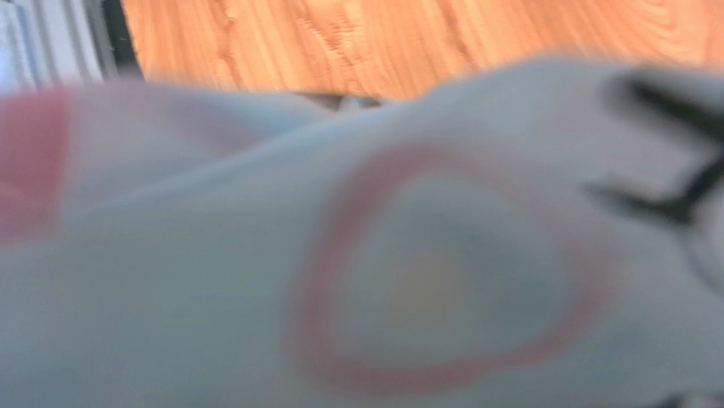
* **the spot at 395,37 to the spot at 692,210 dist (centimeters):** 22.2
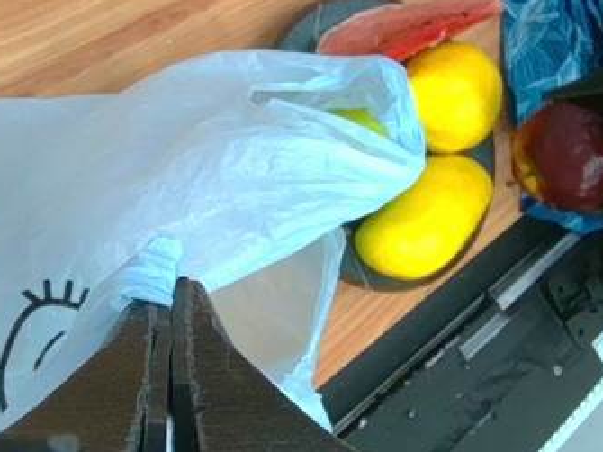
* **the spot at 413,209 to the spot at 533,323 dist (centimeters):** 19.5
